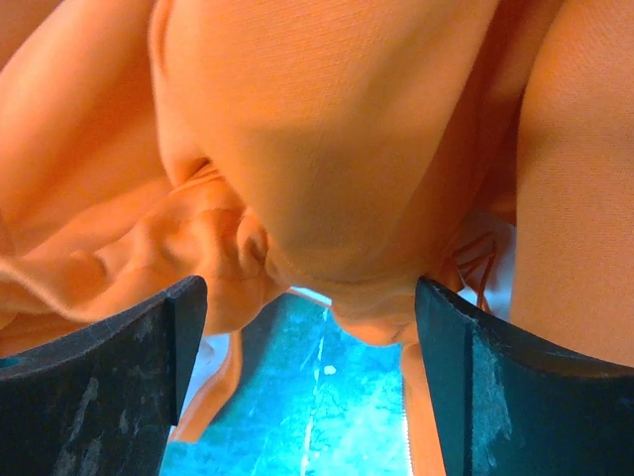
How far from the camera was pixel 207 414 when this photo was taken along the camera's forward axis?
0.327 meters

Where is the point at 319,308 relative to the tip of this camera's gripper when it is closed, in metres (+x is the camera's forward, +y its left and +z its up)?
(0.155, -0.004, -0.032)

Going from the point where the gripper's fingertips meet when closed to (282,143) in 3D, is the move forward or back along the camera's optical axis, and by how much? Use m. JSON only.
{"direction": "back", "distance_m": 0.046}

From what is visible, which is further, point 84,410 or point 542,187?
point 542,187

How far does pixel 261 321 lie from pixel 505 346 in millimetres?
258

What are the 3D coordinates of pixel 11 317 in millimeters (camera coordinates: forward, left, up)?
(172, 121, -32)

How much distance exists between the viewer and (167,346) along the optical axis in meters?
0.116

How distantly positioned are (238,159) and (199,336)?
65 millimetres

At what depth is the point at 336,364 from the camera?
297 millimetres

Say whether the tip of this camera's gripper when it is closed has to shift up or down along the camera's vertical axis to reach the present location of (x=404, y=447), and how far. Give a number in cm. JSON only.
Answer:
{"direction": "down", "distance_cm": 11.6}

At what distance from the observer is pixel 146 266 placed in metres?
0.173

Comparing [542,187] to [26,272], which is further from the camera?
[26,272]

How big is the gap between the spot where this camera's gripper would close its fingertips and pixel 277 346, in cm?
18.2

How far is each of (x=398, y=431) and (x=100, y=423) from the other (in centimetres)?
23.3

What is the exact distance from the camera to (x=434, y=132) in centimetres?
10.4

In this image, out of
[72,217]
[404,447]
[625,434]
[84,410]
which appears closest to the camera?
[625,434]

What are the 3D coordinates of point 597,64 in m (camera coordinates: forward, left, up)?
(0.099, -0.067, 0.041)

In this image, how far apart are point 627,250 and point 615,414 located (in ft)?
0.242

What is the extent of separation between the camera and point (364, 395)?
287 mm

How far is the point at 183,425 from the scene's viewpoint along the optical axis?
0.330 m

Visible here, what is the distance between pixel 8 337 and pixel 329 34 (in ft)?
0.602

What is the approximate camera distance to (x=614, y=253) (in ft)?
0.350

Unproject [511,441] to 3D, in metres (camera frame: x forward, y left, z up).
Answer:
(0.072, -0.033, -0.035)

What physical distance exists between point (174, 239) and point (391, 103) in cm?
11.7

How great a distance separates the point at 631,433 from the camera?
0.158 ft

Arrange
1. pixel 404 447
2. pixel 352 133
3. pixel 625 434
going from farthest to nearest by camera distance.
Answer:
1. pixel 404 447
2. pixel 352 133
3. pixel 625 434

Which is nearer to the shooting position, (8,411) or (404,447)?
(8,411)
